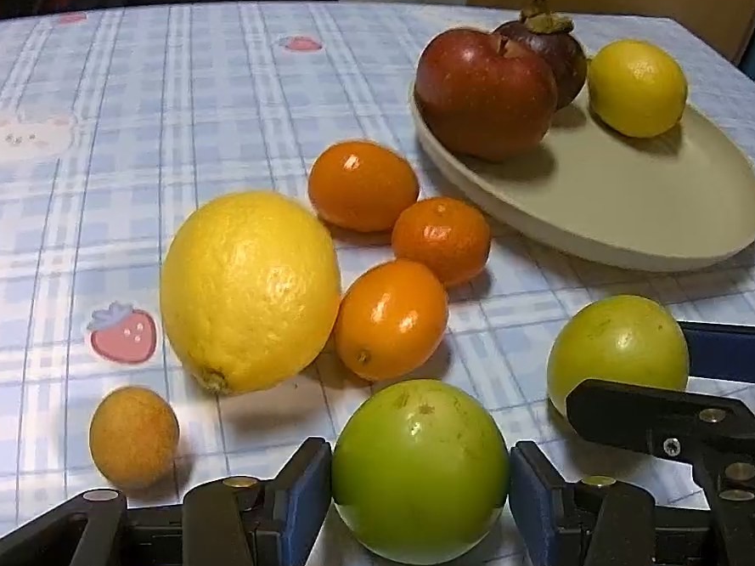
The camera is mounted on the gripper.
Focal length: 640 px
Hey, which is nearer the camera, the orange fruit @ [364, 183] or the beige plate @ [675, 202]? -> The orange fruit is nearer the lens.
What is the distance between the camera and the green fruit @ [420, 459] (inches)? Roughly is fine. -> I'd estimate 5 in.
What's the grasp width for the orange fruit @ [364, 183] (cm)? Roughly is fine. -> Best guess: 4 cm.
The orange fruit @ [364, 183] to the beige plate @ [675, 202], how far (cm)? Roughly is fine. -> Around 17 cm.
